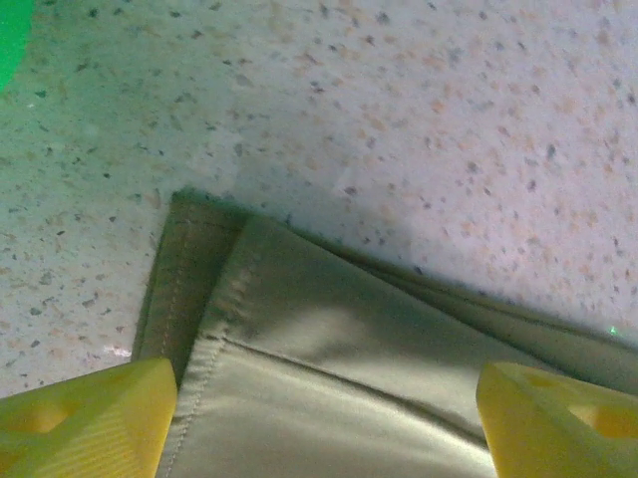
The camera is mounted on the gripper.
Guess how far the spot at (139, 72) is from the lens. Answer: From the lens, the spot at (139, 72) is about 4.2 inches away.
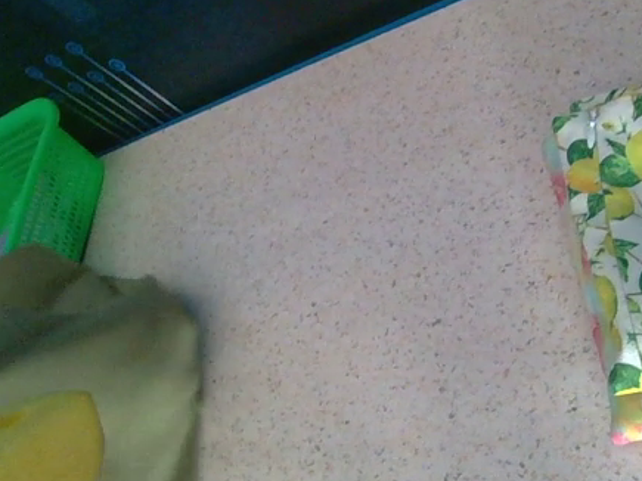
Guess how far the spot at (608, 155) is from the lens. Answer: From the lens, the spot at (608, 155) is about 11.8 inches away.
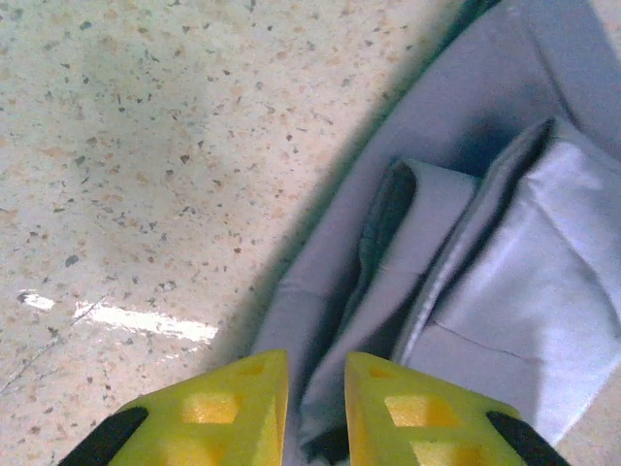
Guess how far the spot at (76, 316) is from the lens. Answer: From the lens, the spot at (76, 316) is about 5.0 inches away.
